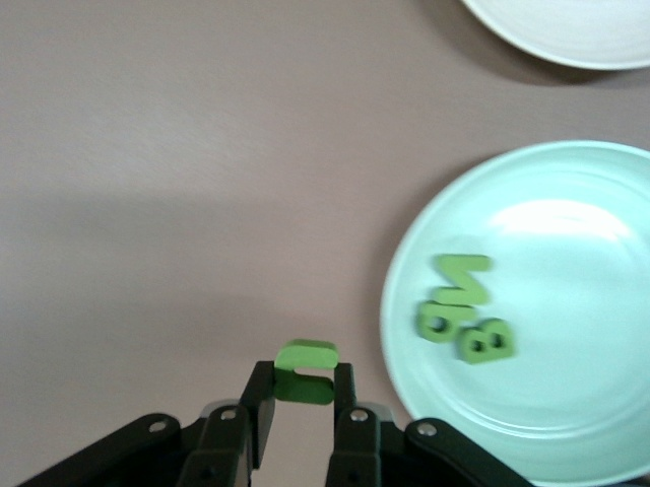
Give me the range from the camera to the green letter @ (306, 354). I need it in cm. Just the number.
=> 15.4
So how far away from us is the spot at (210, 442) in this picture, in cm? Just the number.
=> 10.0
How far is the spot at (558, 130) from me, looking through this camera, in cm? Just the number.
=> 22.8
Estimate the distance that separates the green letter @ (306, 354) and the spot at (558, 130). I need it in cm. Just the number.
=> 19.5
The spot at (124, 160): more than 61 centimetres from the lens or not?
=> nope
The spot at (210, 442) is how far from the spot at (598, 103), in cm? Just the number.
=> 26.0
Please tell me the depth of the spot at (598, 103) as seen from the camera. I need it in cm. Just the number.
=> 22.4
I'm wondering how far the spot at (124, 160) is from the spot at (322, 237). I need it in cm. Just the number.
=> 14.0
